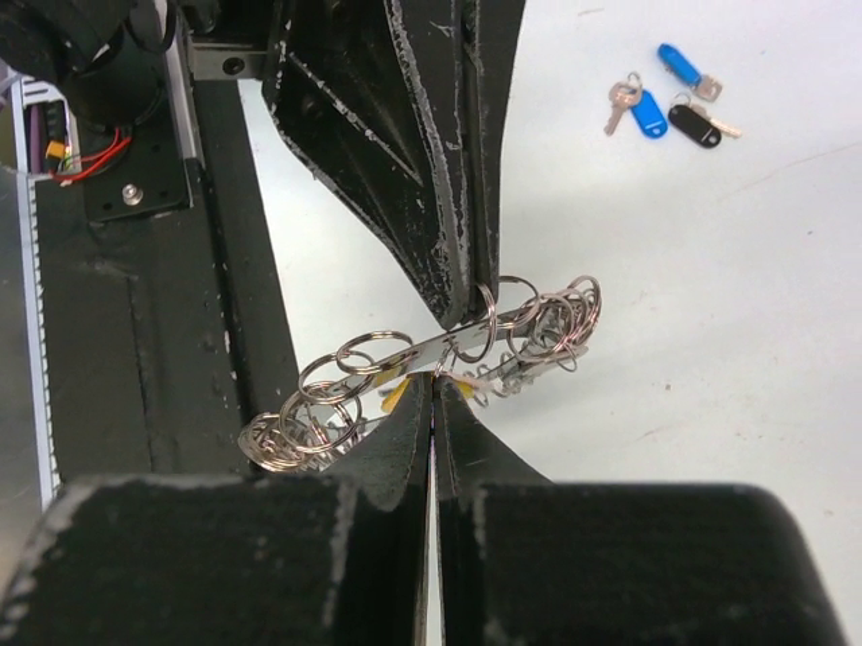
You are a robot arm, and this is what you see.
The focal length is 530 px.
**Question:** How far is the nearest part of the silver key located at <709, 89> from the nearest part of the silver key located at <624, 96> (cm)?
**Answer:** 5 centimetres

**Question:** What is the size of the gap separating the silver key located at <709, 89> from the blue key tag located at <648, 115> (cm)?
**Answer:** 4 centimetres

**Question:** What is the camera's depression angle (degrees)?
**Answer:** 73°

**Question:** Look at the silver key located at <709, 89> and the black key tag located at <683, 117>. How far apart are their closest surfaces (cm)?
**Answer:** 2 centimetres

